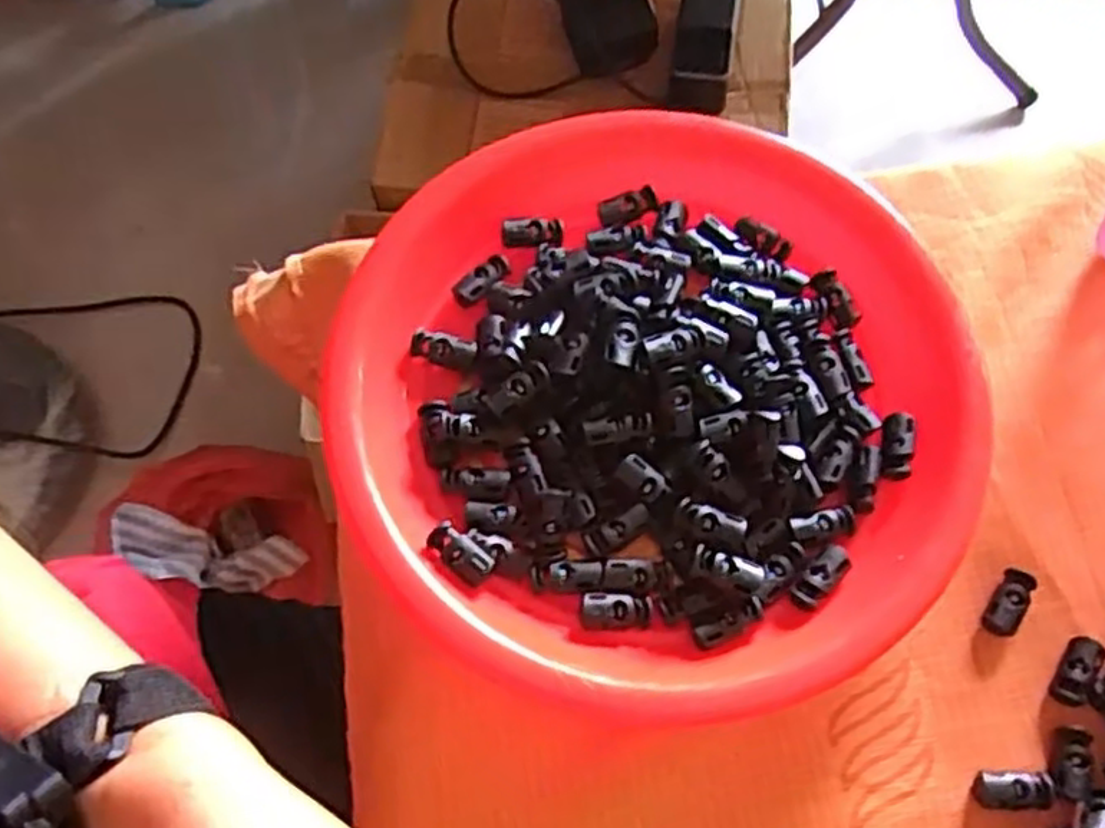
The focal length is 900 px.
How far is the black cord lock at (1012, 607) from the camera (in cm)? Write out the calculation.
Endpoints: (1025, 570), (993, 636)
True size ≈ 3.0 cm
Size in the image = √((1025 − 993)² + (636 − 570)²) = 73 px
Depth = focal length × true size / size in the image = 900 × 3.0 / 73 = 37.0 cm
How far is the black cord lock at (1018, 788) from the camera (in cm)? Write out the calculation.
Endpoints: (970, 790), (1054, 790)
True size ≈ 3.2 cm
Size in the image = 1054 − 970 = 84 px
Depth = focal length × true size / size in the image = 900 × 3.2 / 84 = 34.3 cm
